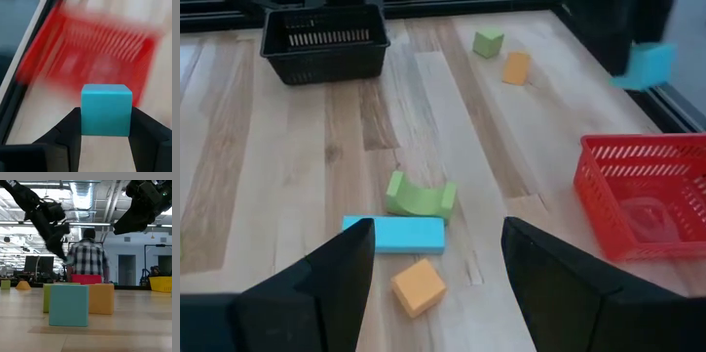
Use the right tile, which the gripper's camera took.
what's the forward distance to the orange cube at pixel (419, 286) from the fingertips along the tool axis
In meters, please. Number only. 0.089
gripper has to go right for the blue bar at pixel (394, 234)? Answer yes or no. No.
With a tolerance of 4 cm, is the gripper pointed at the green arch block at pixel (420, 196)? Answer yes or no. No.
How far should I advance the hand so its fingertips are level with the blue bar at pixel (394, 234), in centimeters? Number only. 13.8
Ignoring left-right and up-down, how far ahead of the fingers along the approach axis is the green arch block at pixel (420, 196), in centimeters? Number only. 18.3
